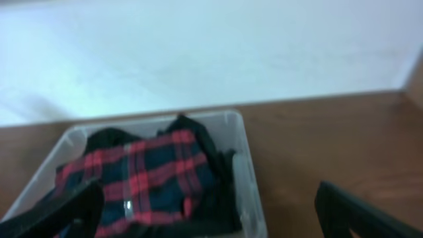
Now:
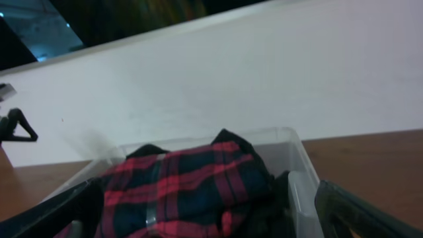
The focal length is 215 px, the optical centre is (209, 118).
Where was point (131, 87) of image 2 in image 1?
[75, 52]
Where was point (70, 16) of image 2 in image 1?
out of view
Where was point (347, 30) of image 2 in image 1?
[295, 9]
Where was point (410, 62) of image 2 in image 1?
[339, 43]
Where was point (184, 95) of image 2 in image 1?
[137, 63]
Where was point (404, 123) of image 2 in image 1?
[326, 91]
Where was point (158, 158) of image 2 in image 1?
[125, 152]
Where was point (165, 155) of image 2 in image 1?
[131, 148]
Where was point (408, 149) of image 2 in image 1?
[322, 116]
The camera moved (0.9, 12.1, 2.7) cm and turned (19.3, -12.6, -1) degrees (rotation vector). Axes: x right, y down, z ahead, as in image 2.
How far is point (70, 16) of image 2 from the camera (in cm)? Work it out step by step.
In image 1: out of view, so can't triangulate
Depth ≈ 91.7 cm
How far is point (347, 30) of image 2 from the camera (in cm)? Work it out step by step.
In image 1: (295, 9)
Lens distortion: small
Corrected for the turn = (295, 9) rotated by (-19.3, 12.6, 1) degrees = (344, 84)
Disparity in y = 84 - 30 = 54 px
Pixels from centre = 84 - 118 = -34 px
Depth = (focal length * move down - pixels from centre * move ahead) / disparity = (215 * 12.1 - (-34) * 2.7) / 54 = (2601.5 - (-91.8)) / 54 = 2693.3 / 54 = 49.9 cm
